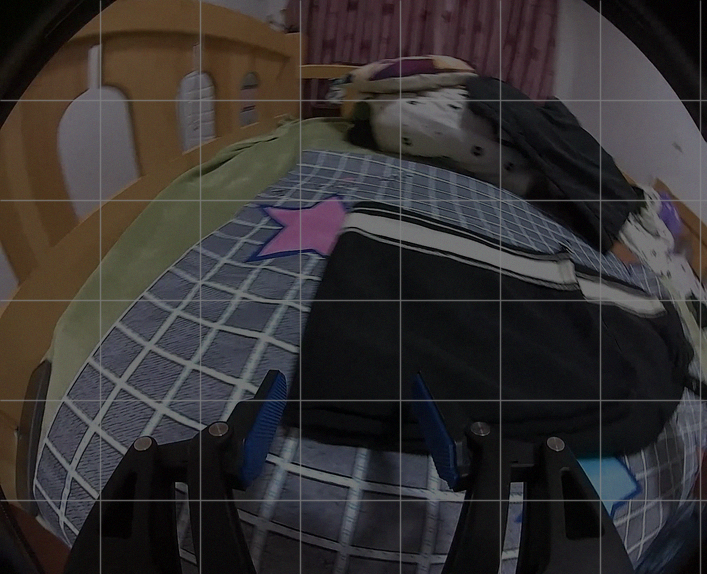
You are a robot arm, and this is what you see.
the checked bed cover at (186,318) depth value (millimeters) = 184
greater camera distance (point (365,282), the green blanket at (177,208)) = green blanket at (177,208)
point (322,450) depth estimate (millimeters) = 135
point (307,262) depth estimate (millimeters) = 255
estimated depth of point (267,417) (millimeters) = 90
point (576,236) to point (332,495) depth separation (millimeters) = 303
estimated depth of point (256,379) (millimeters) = 161
